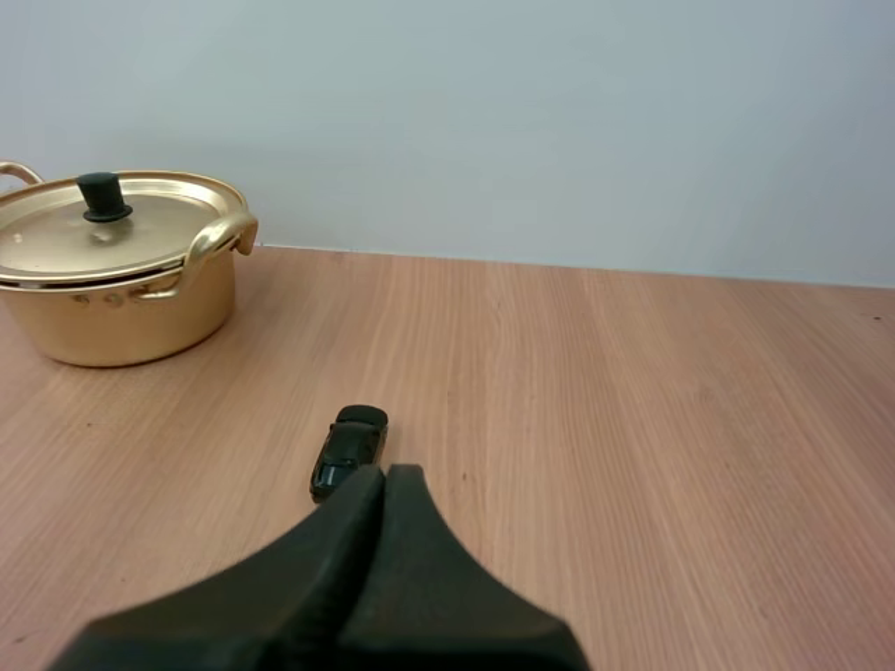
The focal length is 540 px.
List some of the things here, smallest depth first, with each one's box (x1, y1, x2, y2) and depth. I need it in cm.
- black toy car: [310, 405, 387, 502]; 27.5 cm
- gold pot: [0, 162, 257, 366]; 29.7 cm

